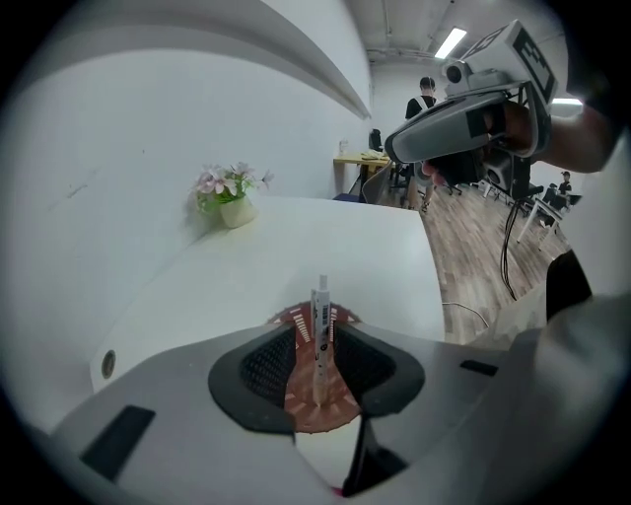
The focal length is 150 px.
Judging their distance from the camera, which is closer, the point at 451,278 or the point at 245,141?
the point at 245,141

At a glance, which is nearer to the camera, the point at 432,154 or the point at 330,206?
the point at 432,154

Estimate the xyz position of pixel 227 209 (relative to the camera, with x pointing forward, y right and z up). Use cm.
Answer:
(38.2, -25.1, 11.5)

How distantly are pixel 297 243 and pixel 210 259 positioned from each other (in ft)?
0.709

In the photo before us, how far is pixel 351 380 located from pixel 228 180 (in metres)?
0.436

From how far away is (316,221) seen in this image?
1.309 feet

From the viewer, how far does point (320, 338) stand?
102 millimetres

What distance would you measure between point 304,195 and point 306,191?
3.7cm

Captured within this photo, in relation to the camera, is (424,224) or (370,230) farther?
(424,224)

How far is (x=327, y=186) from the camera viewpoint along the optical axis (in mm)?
1338

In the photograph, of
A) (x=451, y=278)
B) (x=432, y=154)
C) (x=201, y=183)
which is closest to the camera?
(x=432, y=154)

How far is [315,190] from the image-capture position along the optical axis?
1.120 m

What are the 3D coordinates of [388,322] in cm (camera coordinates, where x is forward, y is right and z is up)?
(17.9, 10.1, -9.9)

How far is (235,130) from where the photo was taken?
40.0cm

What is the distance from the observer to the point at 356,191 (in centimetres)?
226.4

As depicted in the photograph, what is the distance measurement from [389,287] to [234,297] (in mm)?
264

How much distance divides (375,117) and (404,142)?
461.5cm

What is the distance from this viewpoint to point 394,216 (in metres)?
0.387

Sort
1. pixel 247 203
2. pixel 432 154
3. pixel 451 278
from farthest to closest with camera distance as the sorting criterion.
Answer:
pixel 451 278
pixel 247 203
pixel 432 154

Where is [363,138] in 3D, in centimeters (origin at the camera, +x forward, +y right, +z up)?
(248.3, 95.9, 221.7)

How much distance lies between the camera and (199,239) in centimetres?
38.9

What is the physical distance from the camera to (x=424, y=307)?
18.5cm

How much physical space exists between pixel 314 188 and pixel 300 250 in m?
0.900
